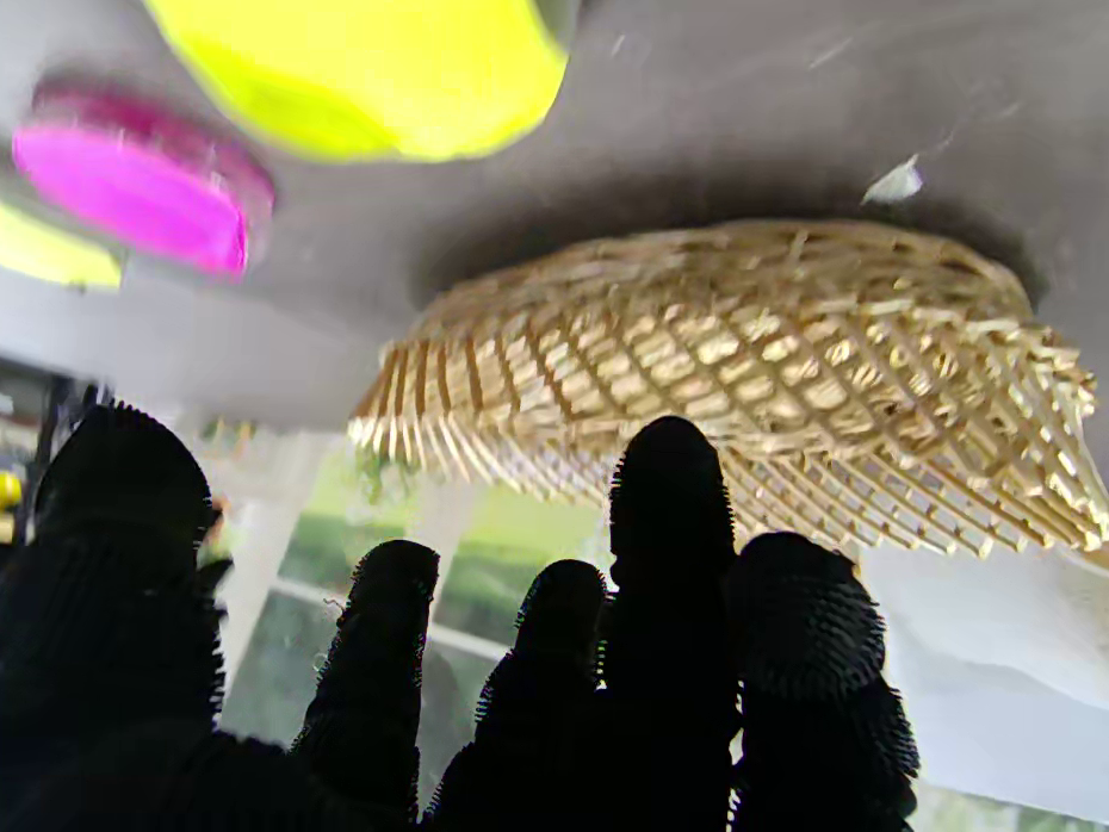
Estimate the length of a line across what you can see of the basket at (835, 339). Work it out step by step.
Physical span ≈ 24.5 cm
Opposite edges: (384, 358), (1093, 397)
Span in pixels = √((1093 - 384)² + (397 - 358)²) = 710 px
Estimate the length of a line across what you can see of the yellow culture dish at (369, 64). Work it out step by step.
Physical span ≈ 8.7 cm
Opposite edges: (190, 67), (564, 67)
Span in pixels = 564 - 190 = 374 px
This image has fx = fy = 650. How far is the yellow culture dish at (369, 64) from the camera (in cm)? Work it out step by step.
Depth = focal length × physical span / span in pixels = 650 × 8.7 / 374 = 15.1 cm
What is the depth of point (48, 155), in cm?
22.8
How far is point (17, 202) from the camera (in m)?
0.283
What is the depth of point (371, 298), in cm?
36.3
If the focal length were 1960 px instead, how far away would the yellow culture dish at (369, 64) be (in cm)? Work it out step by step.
Depth = focal length × physical span / span in pixels = 1960 × 8.7 / 374 = 45.6 cm
